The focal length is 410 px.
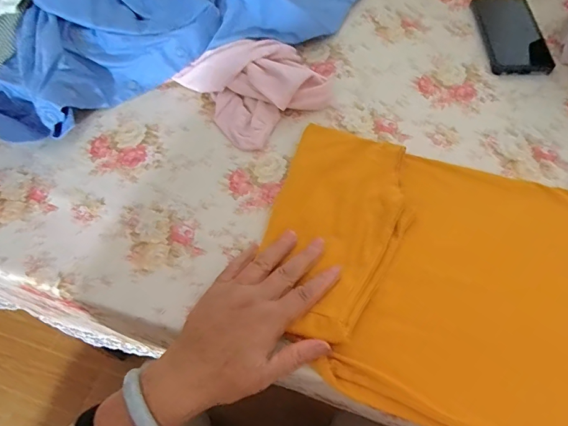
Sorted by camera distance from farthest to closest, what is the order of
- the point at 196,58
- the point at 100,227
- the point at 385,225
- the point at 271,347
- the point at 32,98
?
the point at 196,58
the point at 32,98
the point at 100,227
the point at 385,225
the point at 271,347

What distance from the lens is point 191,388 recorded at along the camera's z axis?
1.093 ft

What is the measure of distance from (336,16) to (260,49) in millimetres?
159

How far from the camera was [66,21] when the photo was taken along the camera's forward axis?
1.877 feet

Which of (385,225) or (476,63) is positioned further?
(476,63)

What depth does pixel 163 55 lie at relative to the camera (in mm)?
560

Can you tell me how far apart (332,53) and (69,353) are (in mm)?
1178

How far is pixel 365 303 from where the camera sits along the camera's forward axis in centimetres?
37.7

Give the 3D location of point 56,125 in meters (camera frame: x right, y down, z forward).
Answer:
(-0.272, -0.103, 0.518)

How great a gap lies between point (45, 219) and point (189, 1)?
336mm

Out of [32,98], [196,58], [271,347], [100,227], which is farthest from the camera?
[196,58]

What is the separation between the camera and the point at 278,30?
581mm

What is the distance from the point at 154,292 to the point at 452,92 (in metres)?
0.433

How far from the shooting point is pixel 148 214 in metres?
0.469

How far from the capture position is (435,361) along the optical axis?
353 millimetres

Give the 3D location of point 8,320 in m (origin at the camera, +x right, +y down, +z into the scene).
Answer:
(-0.820, 0.326, 1.264)

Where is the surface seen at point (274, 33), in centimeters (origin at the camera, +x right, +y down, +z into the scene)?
(-1.0, -24.1, 57.7)

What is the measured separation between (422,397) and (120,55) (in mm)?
553

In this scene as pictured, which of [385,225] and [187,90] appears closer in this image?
[385,225]

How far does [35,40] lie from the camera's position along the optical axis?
54.7cm

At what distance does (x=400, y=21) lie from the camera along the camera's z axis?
2.002ft

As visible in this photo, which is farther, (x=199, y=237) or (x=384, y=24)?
(x=384, y=24)

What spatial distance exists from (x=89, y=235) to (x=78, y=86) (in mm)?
199
